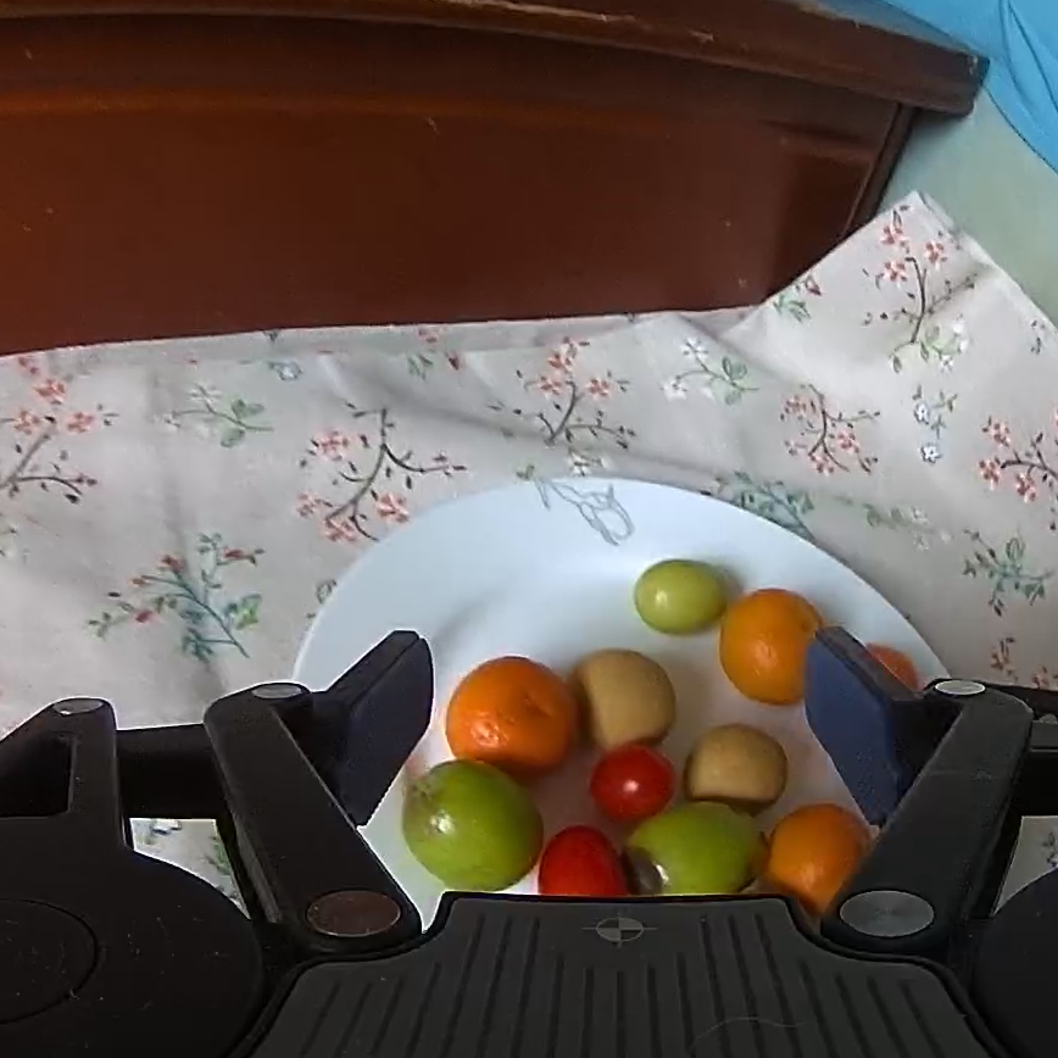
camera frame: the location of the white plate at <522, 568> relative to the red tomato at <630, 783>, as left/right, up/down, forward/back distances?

32 mm to the left, 43 mm up and 64 mm forward

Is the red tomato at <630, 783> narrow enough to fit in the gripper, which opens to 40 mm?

yes

